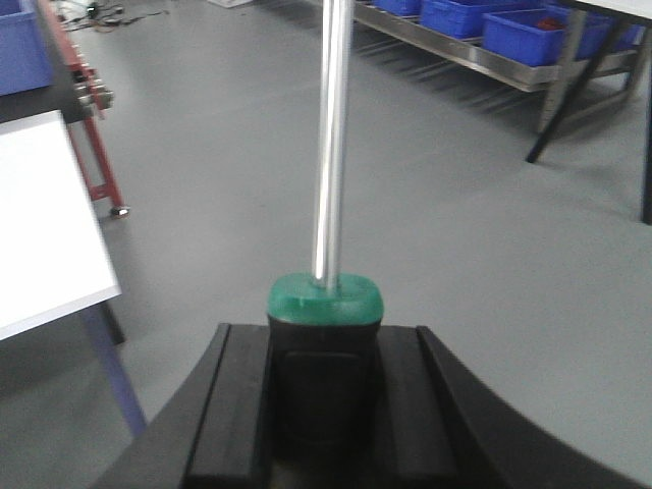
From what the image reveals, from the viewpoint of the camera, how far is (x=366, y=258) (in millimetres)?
1828

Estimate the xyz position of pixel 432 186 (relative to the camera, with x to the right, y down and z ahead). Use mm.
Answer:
(461, -174, 2149)

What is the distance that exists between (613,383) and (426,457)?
1.584 m

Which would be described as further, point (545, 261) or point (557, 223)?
point (557, 223)

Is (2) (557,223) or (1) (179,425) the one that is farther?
(2) (557,223)

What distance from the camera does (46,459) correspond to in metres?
1.305

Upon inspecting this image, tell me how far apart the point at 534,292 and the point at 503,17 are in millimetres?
1393

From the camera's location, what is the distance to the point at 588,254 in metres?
1.786

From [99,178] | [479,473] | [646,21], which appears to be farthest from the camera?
[99,178]

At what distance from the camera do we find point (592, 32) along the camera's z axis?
7.365ft

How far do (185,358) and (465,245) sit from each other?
104.6cm

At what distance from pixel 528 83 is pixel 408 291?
114.6 cm

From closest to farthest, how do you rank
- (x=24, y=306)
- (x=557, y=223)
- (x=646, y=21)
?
1. (x=24, y=306)
2. (x=646, y=21)
3. (x=557, y=223)

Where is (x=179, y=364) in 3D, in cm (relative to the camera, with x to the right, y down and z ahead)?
(-43.5, 41.1, 151.8)

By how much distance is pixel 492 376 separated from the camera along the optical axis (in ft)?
4.689

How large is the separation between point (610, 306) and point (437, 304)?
53.9 cm

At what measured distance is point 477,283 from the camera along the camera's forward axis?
1.706 m

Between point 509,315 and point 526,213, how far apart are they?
0.552 meters

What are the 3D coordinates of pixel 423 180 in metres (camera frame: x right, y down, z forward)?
(0.429, -0.204, 2.185)

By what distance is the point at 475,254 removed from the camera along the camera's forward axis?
5.953 ft

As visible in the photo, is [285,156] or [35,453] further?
[285,156]

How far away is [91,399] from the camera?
1.439 metres

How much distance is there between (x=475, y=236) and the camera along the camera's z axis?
1886 mm
